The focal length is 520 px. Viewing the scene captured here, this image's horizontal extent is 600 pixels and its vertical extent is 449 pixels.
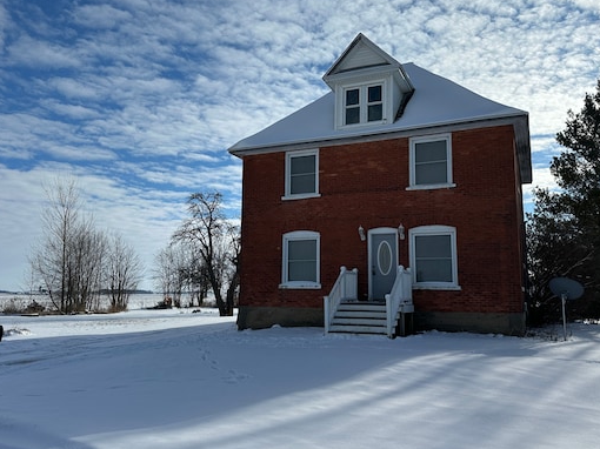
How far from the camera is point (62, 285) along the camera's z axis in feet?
125

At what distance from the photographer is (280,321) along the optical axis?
17.0m

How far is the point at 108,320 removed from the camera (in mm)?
27224

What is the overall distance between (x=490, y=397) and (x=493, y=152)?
31.3 ft

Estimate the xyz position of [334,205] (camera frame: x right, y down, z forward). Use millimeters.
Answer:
(1131, -636, 16835)

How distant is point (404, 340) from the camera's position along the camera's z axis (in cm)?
1299

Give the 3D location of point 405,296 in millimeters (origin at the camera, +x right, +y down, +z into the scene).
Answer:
(2972, 2041, 14635)

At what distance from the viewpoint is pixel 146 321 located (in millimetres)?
26139

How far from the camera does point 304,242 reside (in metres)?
17.3

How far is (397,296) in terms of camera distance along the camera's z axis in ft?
45.6

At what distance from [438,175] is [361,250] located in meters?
3.28

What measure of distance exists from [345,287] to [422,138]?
519 cm

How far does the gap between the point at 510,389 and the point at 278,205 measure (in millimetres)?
11255

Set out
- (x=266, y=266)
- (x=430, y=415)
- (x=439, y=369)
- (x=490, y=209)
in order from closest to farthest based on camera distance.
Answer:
1. (x=430, y=415)
2. (x=439, y=369)
3. (x=490, y=209)
4. (x=266, y=266)

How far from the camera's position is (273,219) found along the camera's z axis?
17.7 metres

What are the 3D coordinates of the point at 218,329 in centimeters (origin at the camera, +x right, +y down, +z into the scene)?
(-296, 380, 1868)

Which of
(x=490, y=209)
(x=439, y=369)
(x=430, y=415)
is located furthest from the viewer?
(x=490, y=209)

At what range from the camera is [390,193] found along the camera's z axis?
1610 centimetres

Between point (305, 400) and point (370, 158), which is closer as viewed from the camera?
point (305, 400)

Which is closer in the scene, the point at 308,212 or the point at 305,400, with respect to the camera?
the point at 305,400

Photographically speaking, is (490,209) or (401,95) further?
(401,95)

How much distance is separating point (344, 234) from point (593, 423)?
431 inches

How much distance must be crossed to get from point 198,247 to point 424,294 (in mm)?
25272
